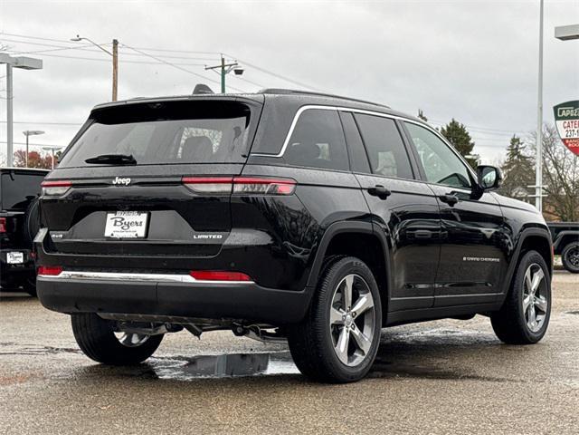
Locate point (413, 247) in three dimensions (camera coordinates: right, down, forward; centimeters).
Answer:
(89, 22, 688)

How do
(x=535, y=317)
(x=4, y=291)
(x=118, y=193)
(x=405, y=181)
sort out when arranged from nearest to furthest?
(x=118, y=193)
(x=405, y=181)
(x=535, y=317)
(x=4, y=291)

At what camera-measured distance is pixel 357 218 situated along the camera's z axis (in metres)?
6.25

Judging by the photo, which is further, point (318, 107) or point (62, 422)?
point (318, 107)

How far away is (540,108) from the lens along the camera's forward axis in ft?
101

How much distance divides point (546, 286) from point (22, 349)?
466 centimetres

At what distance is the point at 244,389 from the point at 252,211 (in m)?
1.17

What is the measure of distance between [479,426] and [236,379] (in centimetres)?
199

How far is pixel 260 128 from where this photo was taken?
233 inches

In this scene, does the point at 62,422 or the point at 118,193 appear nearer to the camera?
the point at 62,422

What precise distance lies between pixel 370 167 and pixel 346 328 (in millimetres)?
1186

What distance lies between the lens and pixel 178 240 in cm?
571

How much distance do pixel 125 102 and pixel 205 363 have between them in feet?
6.77

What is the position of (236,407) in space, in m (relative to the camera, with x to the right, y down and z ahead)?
(-0.30, 1.06, 5.40)

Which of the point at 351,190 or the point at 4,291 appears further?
the point at 4,291

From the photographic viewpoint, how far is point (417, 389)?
6027mm

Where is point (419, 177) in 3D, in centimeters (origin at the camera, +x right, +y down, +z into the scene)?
(98, -30, 725)

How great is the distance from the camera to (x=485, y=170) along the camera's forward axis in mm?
8047

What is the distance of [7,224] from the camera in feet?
41.8

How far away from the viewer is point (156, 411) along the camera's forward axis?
17.3ft

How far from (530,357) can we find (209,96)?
3391 millimetres

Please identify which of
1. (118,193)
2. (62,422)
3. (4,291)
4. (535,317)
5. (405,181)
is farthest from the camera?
(4,291)

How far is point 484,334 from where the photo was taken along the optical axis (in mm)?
9273
